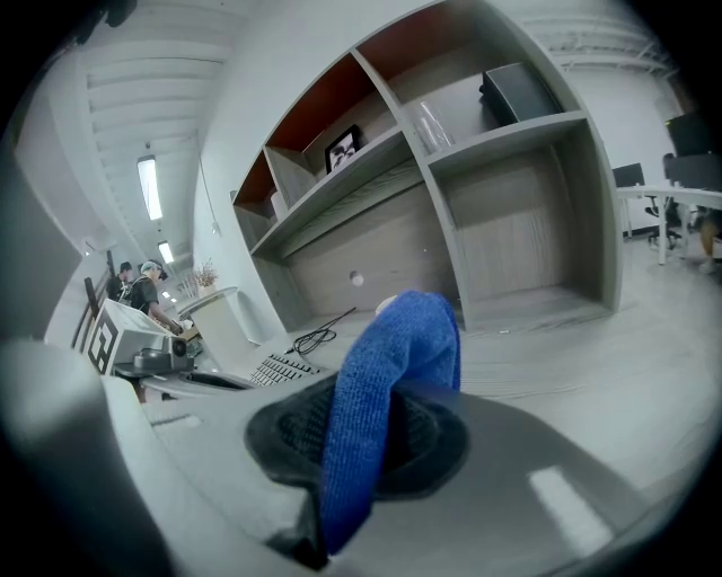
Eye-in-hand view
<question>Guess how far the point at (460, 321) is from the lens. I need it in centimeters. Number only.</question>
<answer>29.5</answer>
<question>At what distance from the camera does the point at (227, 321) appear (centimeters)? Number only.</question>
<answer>102.4</answer>
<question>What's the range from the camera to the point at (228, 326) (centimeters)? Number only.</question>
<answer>102.8</answer>
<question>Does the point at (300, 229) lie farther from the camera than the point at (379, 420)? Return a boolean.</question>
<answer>true</answer>
